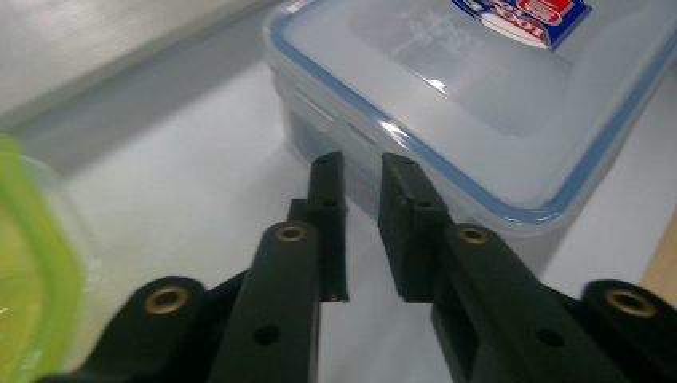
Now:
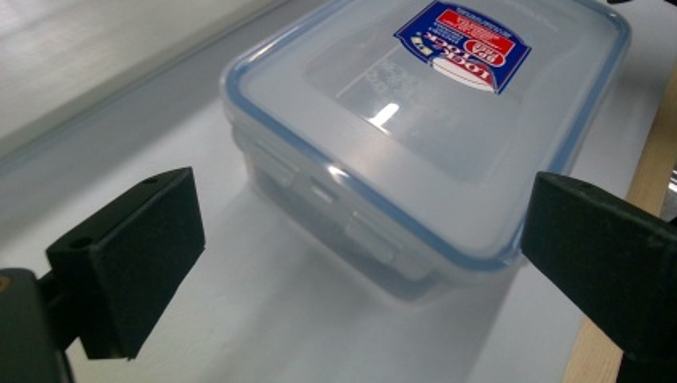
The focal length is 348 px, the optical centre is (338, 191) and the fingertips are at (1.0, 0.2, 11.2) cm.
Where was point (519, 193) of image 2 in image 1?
[568, 151]
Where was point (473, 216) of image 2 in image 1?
[517, 169]
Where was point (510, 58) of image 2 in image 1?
[567, 17]
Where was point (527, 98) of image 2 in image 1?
[584, 58]
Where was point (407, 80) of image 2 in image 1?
[454, 34]
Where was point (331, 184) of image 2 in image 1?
[368, 128]
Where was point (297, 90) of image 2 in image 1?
[340, 38]
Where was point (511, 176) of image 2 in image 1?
[560, 134]
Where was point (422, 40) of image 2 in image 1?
out of view
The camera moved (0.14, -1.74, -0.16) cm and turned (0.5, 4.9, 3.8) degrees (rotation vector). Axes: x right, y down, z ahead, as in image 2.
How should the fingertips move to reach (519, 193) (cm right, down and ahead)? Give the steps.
In image 1: (568, 151)
Lens distortion: small
Without the rotation = (568, 151) rotated by (-0.5, -4.9, -3.8) degrees = (524, 143)
Shift in y = 143 - 193 = -50 px
Pixels from centre = 143 - 191 = -48 px
Depth = (focal length * move down - pixels from centre * move ahead) / shift = (348 * (-1.74) - (-48) * (-0.16)) / (-50) = (-605.52 - 7.68) / (-50) = -613.2 / (-50) = 12.3 cm
Right of the camera = (x - centre x) * depth / focal length = (519 - 338) * 12.3 / 348 = 6.4 cm
Down from the camera = (y - centre y) * depth / focal length = (193 - 191) * 12.3 / 348 = 0.1 cm
Offset = (right, down, depth) - fingertips = (6.4, 0.1, 12.3) - (1.0, 0.2, 11.2) = (5.4, -0.1, 1.1) cm
Would closing now pinch that exact spot? no
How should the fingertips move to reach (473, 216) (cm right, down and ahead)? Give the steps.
In image 1: (517, 169)
Lens distortion: small
Without the rotation = (517, 169) rotated by (-0.5, -4.9, -3.8) degrees = (479, 162)
Shift in y = 162 - 216 = -54 px
Pixels from centre = 162 - 191 = -29 px
Depth = (focal length * move down - pixels from centre * move ahead) / shift = (348 * (-1.74) - (-29) * (-0.16)) / (-54) = (-605.52 - 4.64) / (-54) = -610.16 / (-54) = 11.3 cm
Right of the camera = (x - centre x) * depth / focal length = (473 - 338) * 11.3 / 348 = 4.4 cm
Down from the camera = (y - centre y) * depth / focal length = (216 - 191) * 11.3 / 348 = 0.8 cm
Offset = (right, down, depth) - fingertips = (4.4, 0.8, 11.3) - (1.0, 0.2, 11.2) = (3.4, 0.6, 0.1) cm
Would closing now pinch that exact spot? maybe
